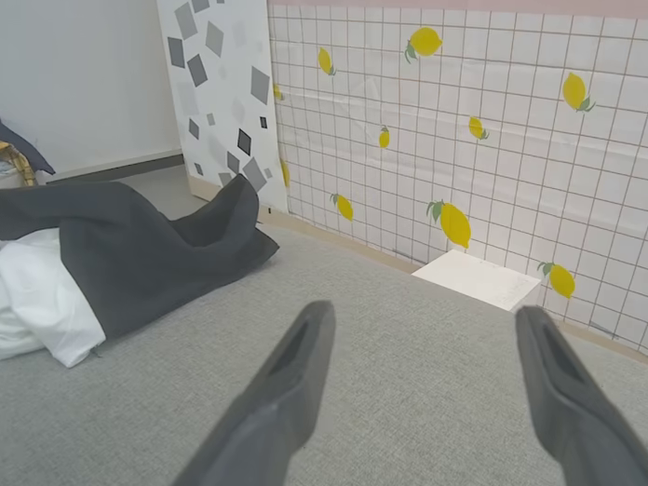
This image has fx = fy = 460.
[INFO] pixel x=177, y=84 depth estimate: 1549 millimeters
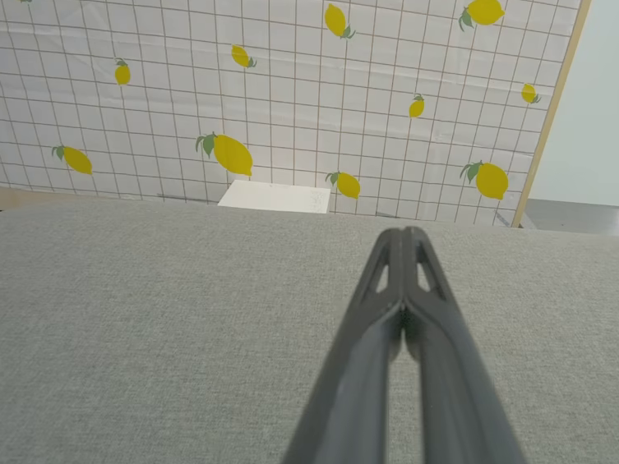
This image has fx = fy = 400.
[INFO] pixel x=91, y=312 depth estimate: 296 millimeters
